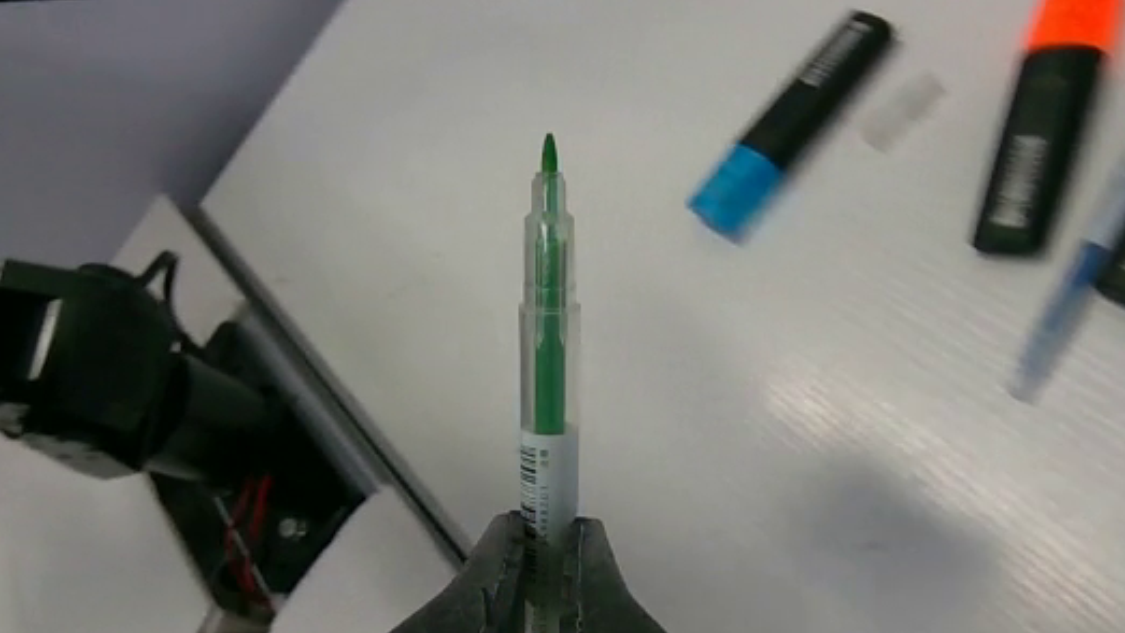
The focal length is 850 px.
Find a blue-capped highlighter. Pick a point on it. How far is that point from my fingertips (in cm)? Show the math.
Where the fingertips would meet: at (549, 539), depth ≈ 14.9 cm
Blue-capped highlighter: at (758, 166), depth ≈ 34.2 cm
Ahead = object depth − fingertip depth = 34.2 − 14.9 = 19.3 cm
Right of the fingertips ≈ 7.7 cm
Down from the fingertips ≈ -12.6 cm
Total distance = √(ahead² + right² + down²) = √(19.3² + 7.7² + (-12.6)²) = 24.3 cm
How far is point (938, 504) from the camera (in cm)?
27.3
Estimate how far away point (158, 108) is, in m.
0.622
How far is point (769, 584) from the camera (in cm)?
29.6
